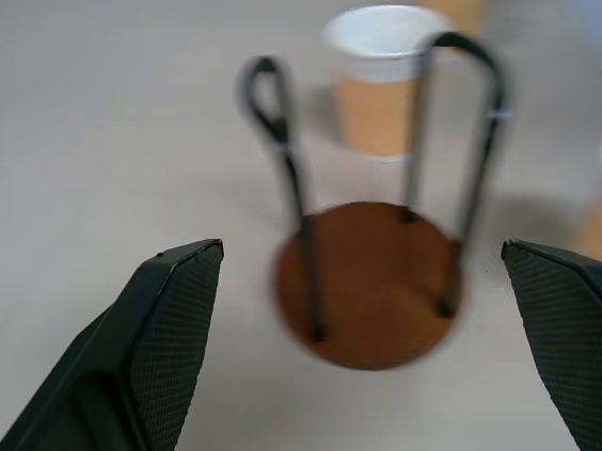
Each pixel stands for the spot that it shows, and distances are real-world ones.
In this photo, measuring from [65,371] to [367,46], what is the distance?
0.28m

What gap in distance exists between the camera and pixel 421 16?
267mm

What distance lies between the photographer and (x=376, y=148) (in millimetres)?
289

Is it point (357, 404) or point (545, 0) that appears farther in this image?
point (545, 0)

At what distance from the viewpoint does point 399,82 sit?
0.804 ft

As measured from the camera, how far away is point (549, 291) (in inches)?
3.24

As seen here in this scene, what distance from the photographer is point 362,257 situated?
0.765 ft

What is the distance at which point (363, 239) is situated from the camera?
24.1 cm

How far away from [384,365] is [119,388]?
154 millimetres

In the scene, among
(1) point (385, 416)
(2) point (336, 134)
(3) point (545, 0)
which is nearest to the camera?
(1) point (385, 416)

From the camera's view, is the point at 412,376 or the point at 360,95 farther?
the point at 360,95

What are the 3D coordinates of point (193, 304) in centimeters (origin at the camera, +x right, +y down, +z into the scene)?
(-2.1, 1.6, 8.5)

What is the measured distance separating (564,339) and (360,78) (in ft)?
0.67

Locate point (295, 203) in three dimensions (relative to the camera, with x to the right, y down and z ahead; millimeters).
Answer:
(-2, -7, 140)

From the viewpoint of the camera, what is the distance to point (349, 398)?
19.2cm

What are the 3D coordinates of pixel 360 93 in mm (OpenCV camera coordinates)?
(37, -82, 259)

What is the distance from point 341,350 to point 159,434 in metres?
0.14

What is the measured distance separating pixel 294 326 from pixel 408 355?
0.187 ft

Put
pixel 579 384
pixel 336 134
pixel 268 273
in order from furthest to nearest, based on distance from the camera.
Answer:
1. pixel 336 134
2. pixel 268 273
3. pixel 579 384

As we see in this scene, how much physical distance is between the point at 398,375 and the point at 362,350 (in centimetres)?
2.1

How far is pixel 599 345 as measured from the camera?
67 mm

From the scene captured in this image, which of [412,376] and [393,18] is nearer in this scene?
[412,376]

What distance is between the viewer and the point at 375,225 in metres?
0.25
